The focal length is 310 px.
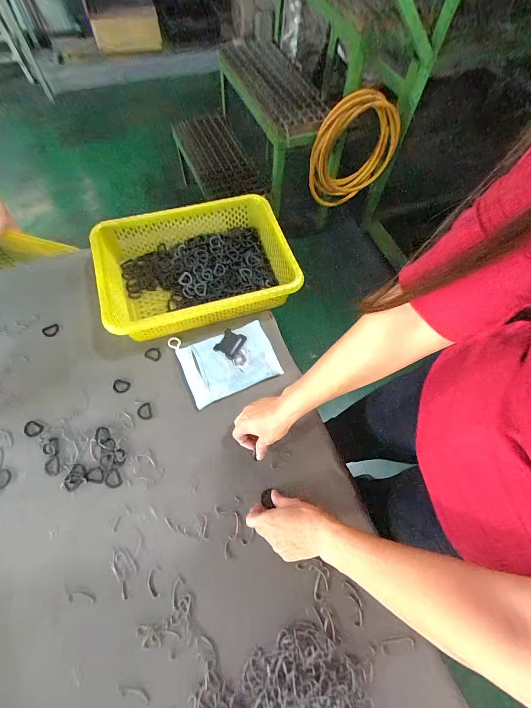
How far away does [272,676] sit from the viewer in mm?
390

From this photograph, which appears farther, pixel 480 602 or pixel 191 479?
pixel 191 479

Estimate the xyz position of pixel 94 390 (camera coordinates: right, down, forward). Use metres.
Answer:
(-0.306, 0.065, 0.558)

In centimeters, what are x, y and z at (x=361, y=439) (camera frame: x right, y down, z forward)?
(20.2, 17.8, 64.5)

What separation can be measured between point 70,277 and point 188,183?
4.853ft

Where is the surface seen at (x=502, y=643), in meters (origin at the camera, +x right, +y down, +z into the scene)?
(0.154, 0.188, 0.197)

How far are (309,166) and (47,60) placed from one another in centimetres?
194.7

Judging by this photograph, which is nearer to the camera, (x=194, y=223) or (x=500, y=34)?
(x=194, y=223)

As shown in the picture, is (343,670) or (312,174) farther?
(312,174)

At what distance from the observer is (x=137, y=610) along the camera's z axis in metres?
0.421

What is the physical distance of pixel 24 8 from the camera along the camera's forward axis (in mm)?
1683

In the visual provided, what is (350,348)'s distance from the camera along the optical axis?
33.9 cm

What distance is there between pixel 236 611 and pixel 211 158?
5.258ft

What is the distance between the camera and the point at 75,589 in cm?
42.5

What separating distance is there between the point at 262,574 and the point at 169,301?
503 mm

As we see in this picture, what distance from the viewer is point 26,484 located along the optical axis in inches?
18.77

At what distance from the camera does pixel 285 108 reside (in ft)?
4.011

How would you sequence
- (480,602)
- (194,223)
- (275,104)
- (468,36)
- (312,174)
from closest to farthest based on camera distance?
(480,602) < (194,223) < (275,104) < (312,174) < (468,36)

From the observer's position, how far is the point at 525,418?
256 mm

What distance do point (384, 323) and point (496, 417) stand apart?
0.135 metres

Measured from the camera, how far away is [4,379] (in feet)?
1.812

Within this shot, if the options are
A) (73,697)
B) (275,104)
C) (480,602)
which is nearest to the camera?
(480,602)

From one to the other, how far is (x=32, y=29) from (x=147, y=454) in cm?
261.0
